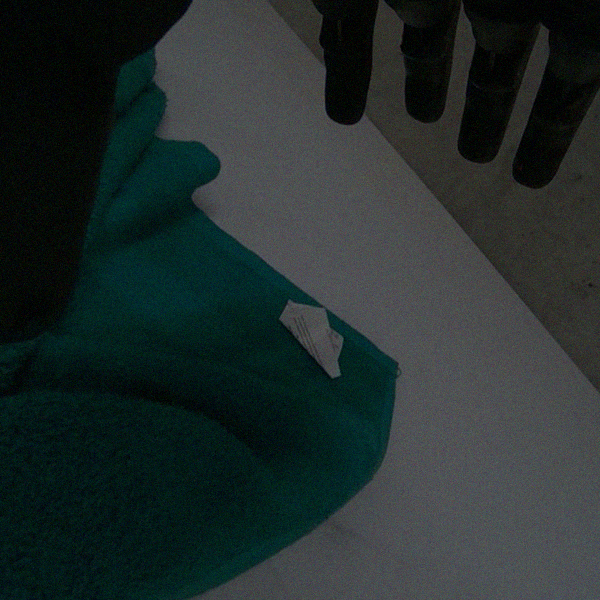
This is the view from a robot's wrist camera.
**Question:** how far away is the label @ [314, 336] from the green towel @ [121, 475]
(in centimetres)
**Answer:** 16.7cm

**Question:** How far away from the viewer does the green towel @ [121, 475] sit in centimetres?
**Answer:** 15.7cm

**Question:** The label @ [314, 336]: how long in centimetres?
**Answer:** 4.8cm

